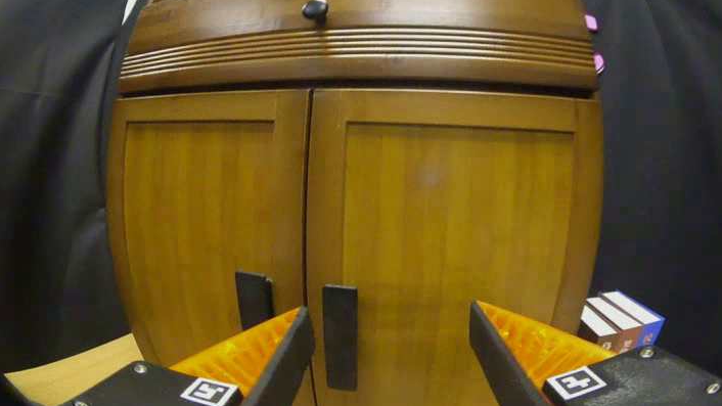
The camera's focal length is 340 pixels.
1. closest to cam between pixel x=137, y=199 and pixel x=584, y=79?
[A] pixel x=584, y=79
[B] pixel x=137, y=199
[A]
2. How far does pixel x=459, y=95 lie from the point of view of this shot?
[A] 971 mm
[B] 495 mm
[C] 252 mm
[C]
3. Quick one: depth of pixel x=385, y=95?
[A] 498 mm
[B] 263 mm
[B]
4. Estimate the camera's range to pixel x=478, y=46.
[A] 729 mm
[B] 245 mm
[C] 423 mm
[D] 142 mm
[B]
5. So how far away from us is pixel x=274, y=73 in this picture?
[A] 274 mm
[B] 447 mm
[A]
